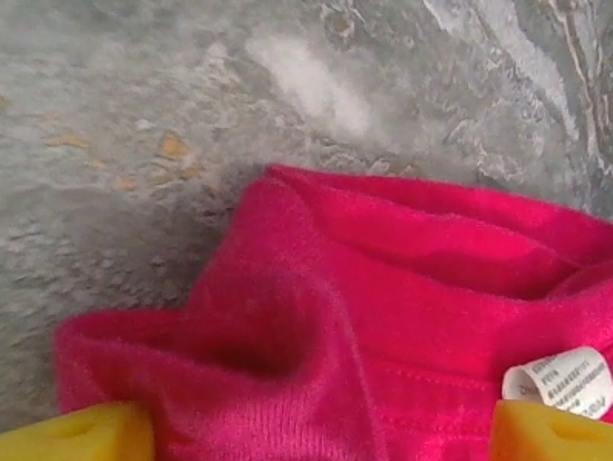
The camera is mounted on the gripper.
distance camera the surface at (x=445, y=438)
(in cm) Just the number. 11.8
How far is the white tag near (x=562, y=381) from where the picture was taken, in cm? Just the number. 12.2
depth check: the surface at (x=96, y=420) vs the surface at (x=592, y=267), which is farther surface at (x=592, y=267)
Length of the straight line joining the surface at (x=592, y=267) and the white tag near (x=562, y=381), in cm? Just the number. 3.7
From the camera's point of view, is the surface at (x=8, y=228) more than 4.8 cm away? yes
